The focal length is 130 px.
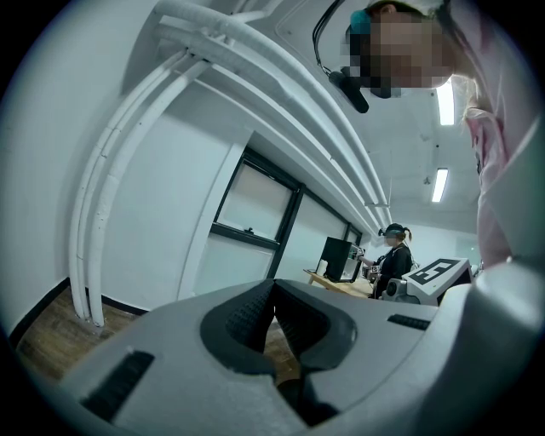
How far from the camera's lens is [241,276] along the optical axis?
134.0cm

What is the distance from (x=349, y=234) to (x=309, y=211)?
1.544 metres

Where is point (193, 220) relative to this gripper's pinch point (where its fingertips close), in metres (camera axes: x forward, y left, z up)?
(0.693, 0.527, 0.020)

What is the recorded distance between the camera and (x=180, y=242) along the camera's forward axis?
0.764m

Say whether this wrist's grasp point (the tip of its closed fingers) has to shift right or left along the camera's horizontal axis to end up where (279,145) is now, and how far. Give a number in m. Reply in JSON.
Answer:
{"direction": "right", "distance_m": 0.077}

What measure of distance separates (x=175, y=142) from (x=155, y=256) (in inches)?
30.33

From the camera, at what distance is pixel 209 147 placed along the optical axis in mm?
803

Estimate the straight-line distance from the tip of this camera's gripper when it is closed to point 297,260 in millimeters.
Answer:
1794

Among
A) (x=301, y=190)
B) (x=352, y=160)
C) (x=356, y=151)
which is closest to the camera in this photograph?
(x=356, y=151)

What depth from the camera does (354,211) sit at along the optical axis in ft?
6.722

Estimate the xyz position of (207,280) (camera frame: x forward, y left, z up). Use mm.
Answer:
(1147, 632, -648)

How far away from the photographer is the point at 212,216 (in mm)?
866

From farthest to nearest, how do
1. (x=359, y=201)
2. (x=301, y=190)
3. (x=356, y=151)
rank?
(x=359, y=201) > (x=301, y=190) > (x=356, y=151)

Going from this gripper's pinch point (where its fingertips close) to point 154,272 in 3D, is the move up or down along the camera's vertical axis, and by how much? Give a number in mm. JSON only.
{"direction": "down", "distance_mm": 331}

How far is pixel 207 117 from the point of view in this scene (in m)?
0.754

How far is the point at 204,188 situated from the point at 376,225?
3.360 m

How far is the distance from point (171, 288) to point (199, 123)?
3.956 feet

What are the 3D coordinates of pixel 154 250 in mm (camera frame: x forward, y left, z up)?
(669, 762, -229)

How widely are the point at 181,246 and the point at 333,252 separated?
4.901 ft

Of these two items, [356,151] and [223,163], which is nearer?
[223,163]

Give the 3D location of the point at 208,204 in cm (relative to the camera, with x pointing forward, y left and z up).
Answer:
(84.3, 43.0, 7.8)

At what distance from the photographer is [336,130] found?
95.6cm

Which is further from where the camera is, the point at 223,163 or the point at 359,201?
the point at 359,201

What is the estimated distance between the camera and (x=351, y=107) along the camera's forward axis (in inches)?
56.76

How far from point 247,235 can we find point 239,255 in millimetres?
228

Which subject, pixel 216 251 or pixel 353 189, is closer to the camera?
pixel 216 251

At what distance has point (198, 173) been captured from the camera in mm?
788
